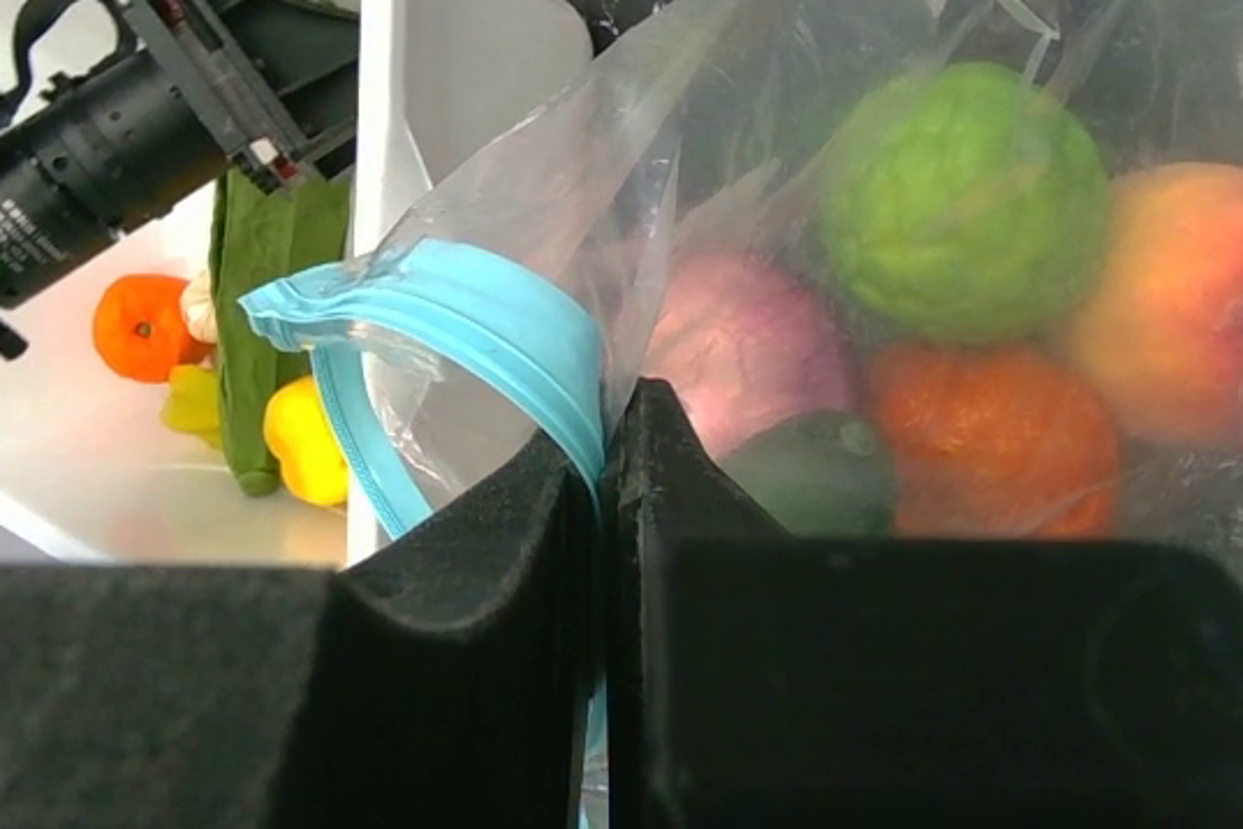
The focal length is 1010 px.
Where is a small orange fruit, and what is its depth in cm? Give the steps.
Position in the image: (140, 325)
Opposite edges: (127, 277), (164, 384)
Size in the image = sqrt((164 - 127)^2 + (384 - 277)^2) = 113 px
True size: about 7.3 cm
Distance = focal length * true size / size in the image = 1010 * 7.3 / 113 = 65.2 cm
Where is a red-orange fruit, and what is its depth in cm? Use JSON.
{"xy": [1197, 304], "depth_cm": 25.0}
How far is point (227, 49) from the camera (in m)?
0.37
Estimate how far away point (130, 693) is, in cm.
3.0
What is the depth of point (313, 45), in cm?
38.5
